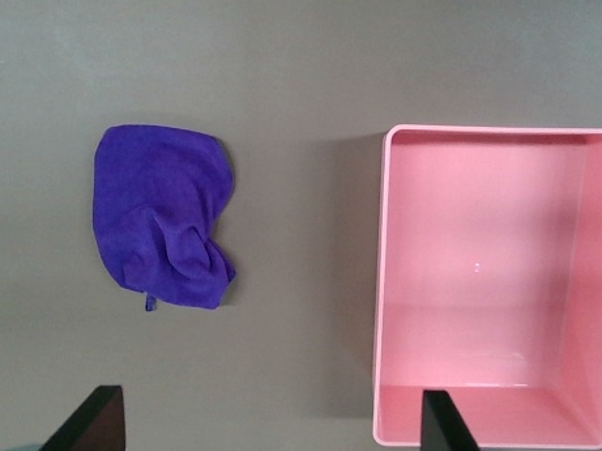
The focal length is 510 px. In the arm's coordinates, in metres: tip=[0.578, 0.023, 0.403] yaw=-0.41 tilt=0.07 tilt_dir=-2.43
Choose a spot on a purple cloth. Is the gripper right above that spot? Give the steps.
Purple cloth: at (165, 217)
Spot straight below the gripper: (308, 204)
Offset right in the image ≈ -0.152 m
Offset up in the image ≈ -0.007 m
Image right, in the arm's axes = (cos(yaw), sin(yaw)) = (cos(-0.41), sin(-0.41)) = (0.917, -0.399)
Image up, in the arm's axes = (-sin(yaw), cos(yaw)) = (0.399, 0.917)
Move = offset right * image right + offset up * image up = -0.152 * (0.917, -0.399) + (-0.007) * (0.399, 0.917) = (-0.142, 0.054) m
Goal = tip + move = (0.578, 0.023) + (-0.142, 0.054) = (0.436, 0.077) m
Distance to move = sqrt((-0.142)^2 + 0.054^2) = 0.152 m
Lined up (within 0.02 m)? 0.152 >= 0.02, so no
